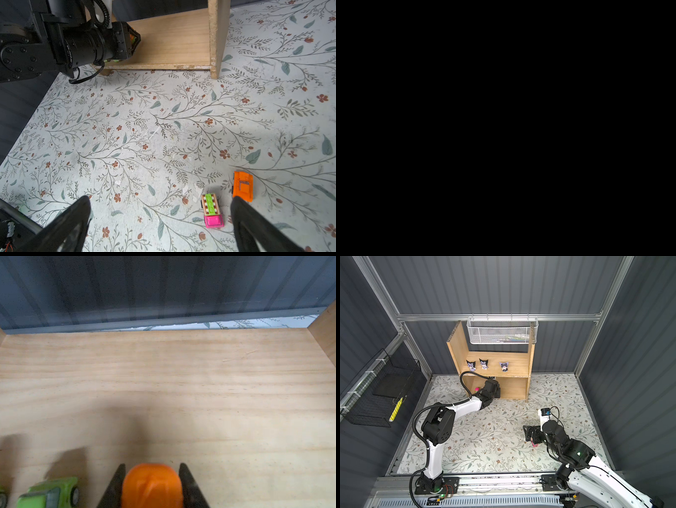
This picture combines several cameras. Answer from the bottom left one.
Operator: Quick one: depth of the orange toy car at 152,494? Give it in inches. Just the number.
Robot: 2.8
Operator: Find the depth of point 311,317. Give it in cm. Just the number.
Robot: 34.2
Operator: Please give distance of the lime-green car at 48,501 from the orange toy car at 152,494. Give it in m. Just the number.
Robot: 0.066
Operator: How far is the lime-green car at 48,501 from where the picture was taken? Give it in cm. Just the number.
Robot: 9.0
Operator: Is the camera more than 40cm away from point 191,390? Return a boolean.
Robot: false
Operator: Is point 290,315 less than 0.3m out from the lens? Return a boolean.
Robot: false
